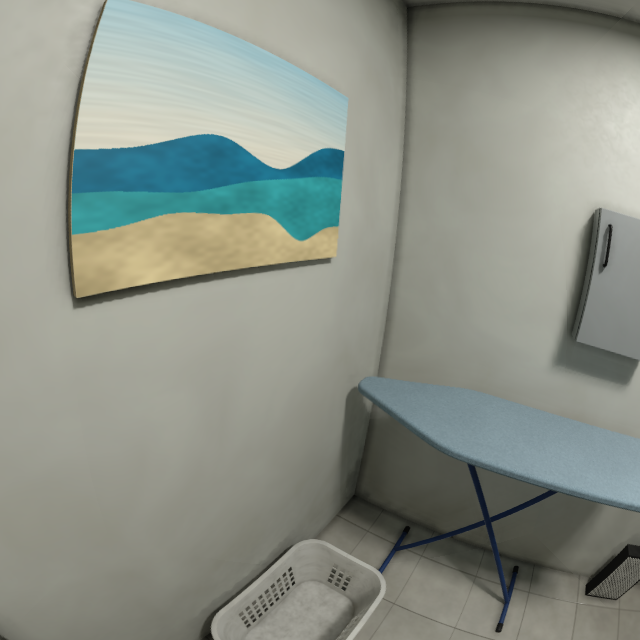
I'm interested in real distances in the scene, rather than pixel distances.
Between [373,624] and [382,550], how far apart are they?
0.400 m

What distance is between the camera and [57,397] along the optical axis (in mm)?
320

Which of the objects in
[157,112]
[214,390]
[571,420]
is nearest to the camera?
[157,112]

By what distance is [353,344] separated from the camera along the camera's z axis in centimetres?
103.4

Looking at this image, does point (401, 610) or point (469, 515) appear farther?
point (469, 515)

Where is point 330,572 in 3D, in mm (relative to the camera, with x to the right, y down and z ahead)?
(42, 1019, 984)

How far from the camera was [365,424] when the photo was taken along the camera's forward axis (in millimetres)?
1354

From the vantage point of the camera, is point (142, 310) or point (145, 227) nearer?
point (145, 227)

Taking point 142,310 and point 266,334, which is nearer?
point 142,310

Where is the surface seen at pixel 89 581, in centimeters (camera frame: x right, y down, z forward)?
(-46.6, 52.9, 35.2)

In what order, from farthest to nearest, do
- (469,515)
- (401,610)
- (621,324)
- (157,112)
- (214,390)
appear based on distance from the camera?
(469,515) → (401,610) → (621,324) → (214,390) → (157,112)

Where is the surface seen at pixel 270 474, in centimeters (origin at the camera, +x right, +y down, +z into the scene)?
(-14.0, 43.7, 81.1)

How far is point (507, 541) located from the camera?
1.055m

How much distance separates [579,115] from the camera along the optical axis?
2.015 ft

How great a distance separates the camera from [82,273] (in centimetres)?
31.1

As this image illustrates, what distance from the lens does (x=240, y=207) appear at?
49.8 centimetres

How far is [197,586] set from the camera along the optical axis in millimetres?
632

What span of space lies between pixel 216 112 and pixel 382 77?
69.7cm

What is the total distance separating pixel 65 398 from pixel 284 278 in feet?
1.588

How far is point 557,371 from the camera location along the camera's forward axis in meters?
0.864

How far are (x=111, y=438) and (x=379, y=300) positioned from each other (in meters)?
0.947

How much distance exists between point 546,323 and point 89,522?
1.312 meters

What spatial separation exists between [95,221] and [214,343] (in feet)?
1.007
